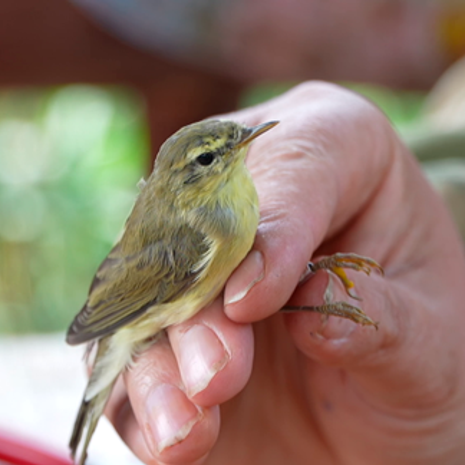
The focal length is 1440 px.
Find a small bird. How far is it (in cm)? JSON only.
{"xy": [180, 257], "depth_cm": 36.6}
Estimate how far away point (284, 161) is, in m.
0.384
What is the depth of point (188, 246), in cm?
36.6
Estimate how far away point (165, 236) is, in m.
0.372
